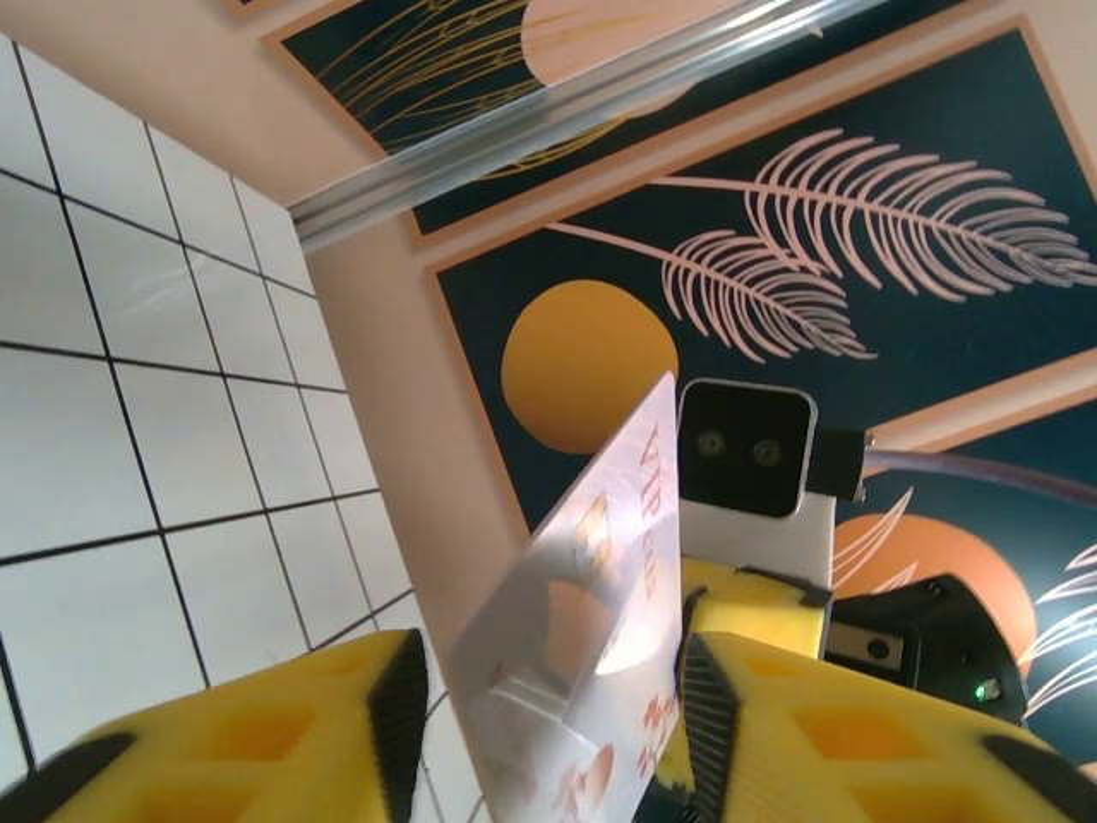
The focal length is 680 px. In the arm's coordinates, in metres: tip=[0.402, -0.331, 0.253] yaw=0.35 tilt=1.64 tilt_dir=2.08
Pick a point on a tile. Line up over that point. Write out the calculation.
Tile: at (65, 450)
Spot straight below the gripper: left of the picture
Error right in the picture: about -0.047 m (measured parallel to the ground, though from here the point appears right of the landing spot)
Error up in the picture: about 0.224 m
Picture right, in the arm's axes = (cos(yaw), sin(yaw)) = (cos(0.35), sin(0.35)) = (0.939, 0.343)
Picture up, in the arm's axes = (-sin(yaw), cos(yaw)) = (-0.343, 0.939)
Move = error right * picture right + error up * picture up = -0.047 * (0.939, 0.343) + 0.224 * (-0.343, 0.939) = (-0.121, 0.194) m
Goal = tip + move = (0.402, -0.331) + (-0.121, 0.194) = (0.281, -0.137) m
Length of the move = sqrt((-0.121)^2 + 0.194^2) = 0.229 m
Already lined up (within 0.02 m)? 0.229 >= 0.02, so no
